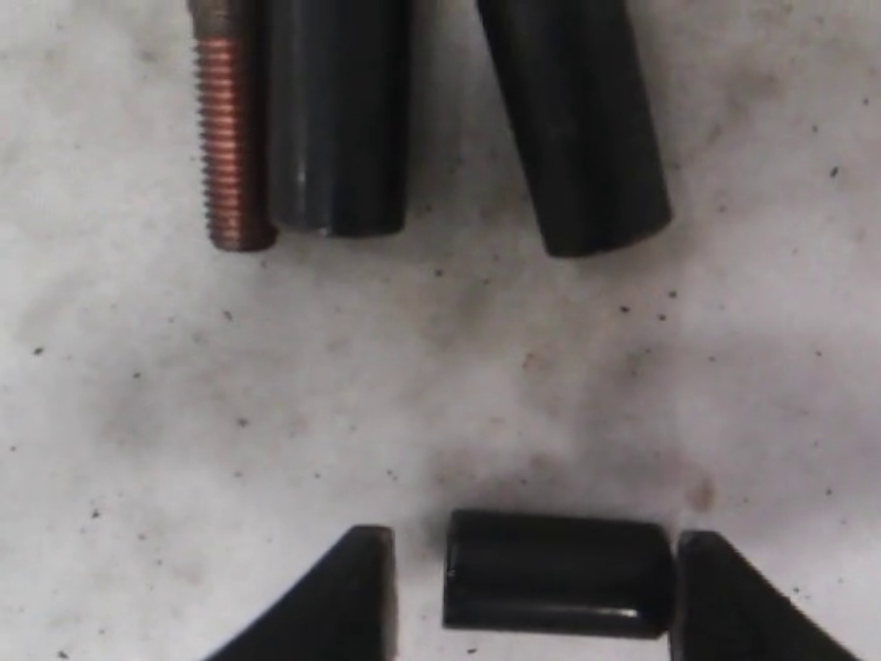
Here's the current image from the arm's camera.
* **sensor-to-short black sleeve at (x=559, y=572) distance:** 5 in
